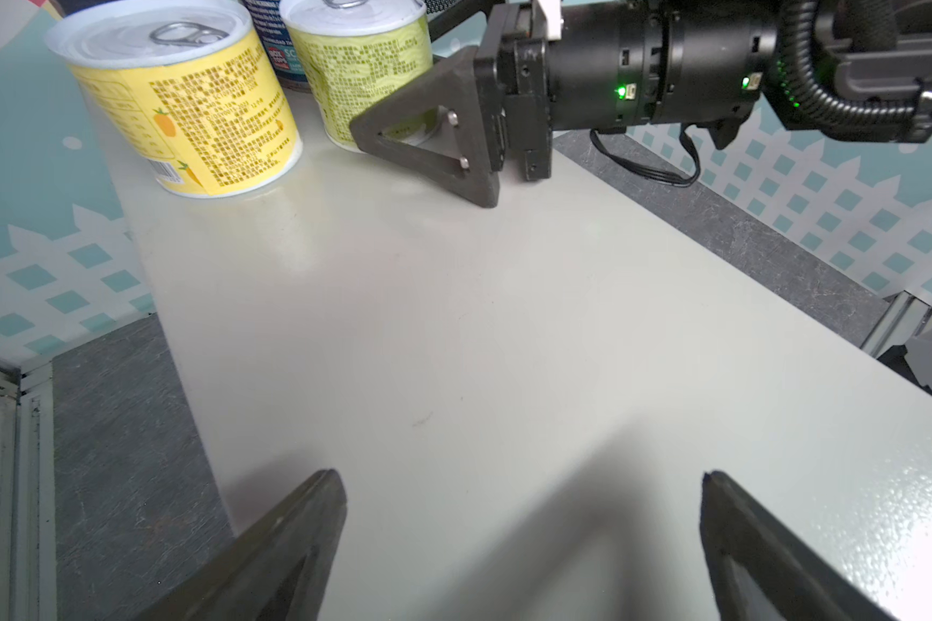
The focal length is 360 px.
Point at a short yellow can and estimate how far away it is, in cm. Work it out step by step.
Location: (166, 59)
Edge pixels: (124, 135), (254, 30)
Size in the image = sqrt((254 - 124)^2 + (135 - 30)^2) = 167 px
Physical size ≈ 7.3 cm
Distance from the camera = focal length * physical size / size in the image = 360 * 7.3 / 167 = 15.7 cm
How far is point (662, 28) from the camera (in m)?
0.164
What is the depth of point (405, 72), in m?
0.198
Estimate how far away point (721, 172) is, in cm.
80.5
